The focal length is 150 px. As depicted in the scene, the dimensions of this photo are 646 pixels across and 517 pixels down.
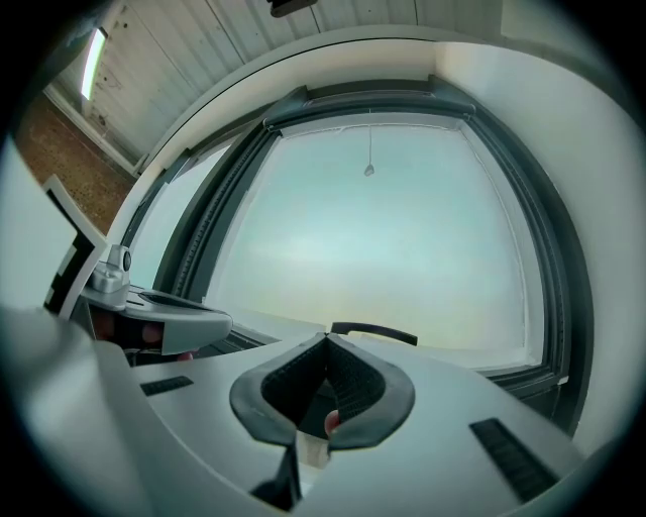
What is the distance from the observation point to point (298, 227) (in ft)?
1.176

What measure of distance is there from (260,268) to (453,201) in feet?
1.580

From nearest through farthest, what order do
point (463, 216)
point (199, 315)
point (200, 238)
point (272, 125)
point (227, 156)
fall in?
1. point (199, 315)
2. point (463, 216)
3. point (200, 238)
4. point (227, 156)
5. point (272, 125)

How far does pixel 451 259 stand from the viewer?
24.3 cm

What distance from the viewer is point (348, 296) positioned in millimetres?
270

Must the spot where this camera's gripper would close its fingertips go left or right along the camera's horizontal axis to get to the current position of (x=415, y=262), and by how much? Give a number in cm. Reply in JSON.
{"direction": "right", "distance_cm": 17.4}

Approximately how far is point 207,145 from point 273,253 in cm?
194.7

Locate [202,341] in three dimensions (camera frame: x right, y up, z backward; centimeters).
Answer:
(-9.1, -6.1, -8.6)

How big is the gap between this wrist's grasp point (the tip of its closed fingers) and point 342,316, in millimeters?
163

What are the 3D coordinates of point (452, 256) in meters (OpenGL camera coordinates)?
(0.244, 0.003, -0.243)

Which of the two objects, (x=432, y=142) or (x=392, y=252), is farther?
(x=432, y=142)

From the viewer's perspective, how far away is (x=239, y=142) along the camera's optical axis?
444mm

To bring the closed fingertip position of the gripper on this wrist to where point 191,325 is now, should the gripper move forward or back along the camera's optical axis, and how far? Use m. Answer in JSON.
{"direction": "back", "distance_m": 0.026}

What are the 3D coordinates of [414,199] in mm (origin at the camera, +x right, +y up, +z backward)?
(204, 137, -310)

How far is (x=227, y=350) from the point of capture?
20.5 cm

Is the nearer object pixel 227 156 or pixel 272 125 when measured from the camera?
pixel 227 156

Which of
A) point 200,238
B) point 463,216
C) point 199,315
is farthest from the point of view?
point 200,238

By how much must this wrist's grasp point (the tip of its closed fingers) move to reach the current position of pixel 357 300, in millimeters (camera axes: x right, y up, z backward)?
(64, -22, -157)

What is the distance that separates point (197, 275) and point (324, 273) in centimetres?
34.0

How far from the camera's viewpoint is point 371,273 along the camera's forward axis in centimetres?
27.5

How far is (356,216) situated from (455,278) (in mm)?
236

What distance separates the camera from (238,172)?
0.428m

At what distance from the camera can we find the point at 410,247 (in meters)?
0.273

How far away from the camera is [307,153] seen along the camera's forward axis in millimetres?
481

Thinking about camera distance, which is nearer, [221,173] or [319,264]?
[319,264]

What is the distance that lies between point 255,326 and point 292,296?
0.345 ft

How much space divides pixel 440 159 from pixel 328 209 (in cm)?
37.4
